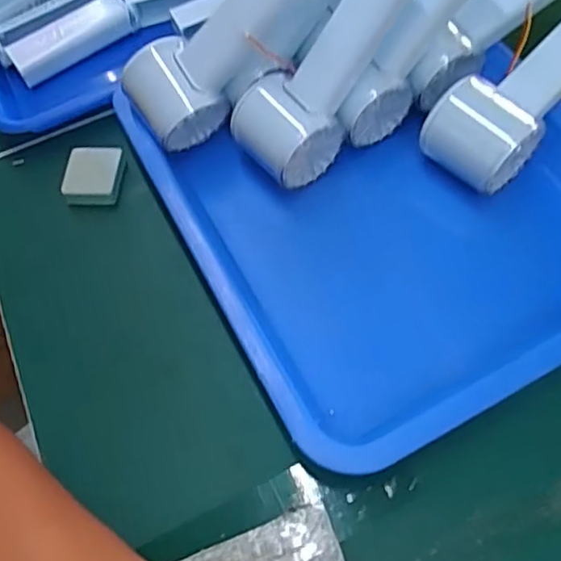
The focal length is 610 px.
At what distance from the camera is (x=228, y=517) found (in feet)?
1.11

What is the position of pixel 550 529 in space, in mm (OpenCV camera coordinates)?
(138, 128, 326)

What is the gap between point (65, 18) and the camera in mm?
485

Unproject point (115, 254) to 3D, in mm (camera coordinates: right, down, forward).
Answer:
(-123, -19, 450)

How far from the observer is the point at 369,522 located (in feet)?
1.09

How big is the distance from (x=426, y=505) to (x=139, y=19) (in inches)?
16.54

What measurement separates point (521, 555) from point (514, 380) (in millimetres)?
87

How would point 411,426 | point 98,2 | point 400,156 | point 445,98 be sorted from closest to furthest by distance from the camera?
point 411,426 < point 445,98 < point 400,156 < point 98,2

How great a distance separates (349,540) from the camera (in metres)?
0.33

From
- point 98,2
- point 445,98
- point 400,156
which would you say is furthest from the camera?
point 98,2

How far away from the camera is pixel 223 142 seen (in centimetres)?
44.0

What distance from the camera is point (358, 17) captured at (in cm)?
36.7

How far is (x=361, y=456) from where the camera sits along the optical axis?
0.32 m

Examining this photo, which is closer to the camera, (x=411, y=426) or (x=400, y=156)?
(x=411, y=426)

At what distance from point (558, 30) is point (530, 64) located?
0.03 metres

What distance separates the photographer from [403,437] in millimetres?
320

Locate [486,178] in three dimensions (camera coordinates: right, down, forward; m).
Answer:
(0.129, -0.064, 0.387)

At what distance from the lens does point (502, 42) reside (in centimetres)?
43.4

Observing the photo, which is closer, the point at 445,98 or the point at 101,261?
the point at 445,98

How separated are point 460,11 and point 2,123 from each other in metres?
0.34

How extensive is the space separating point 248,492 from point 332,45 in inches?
10.63

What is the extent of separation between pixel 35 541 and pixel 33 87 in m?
0.35
